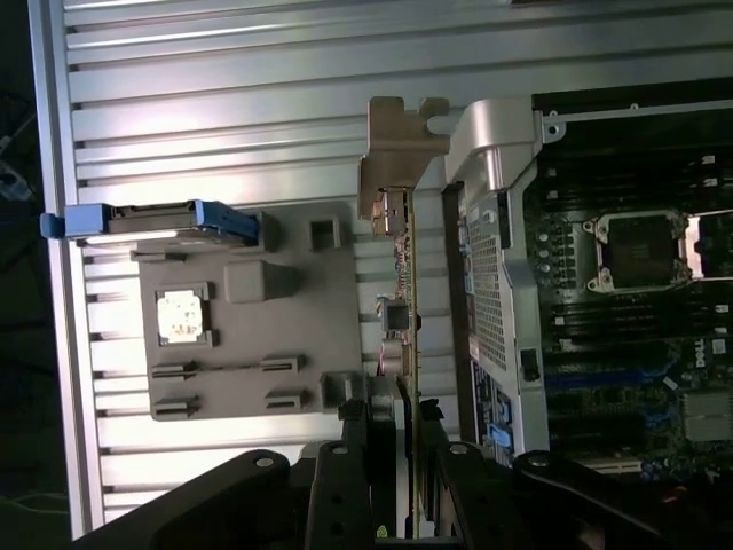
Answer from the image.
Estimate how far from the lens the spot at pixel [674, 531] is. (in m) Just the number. 0.076
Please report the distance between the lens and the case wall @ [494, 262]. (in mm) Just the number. 313
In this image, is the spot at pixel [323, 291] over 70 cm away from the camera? No.
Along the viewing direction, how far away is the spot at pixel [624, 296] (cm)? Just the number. 42.1
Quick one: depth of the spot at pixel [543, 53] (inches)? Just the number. 17.4
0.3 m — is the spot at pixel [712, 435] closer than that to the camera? No.
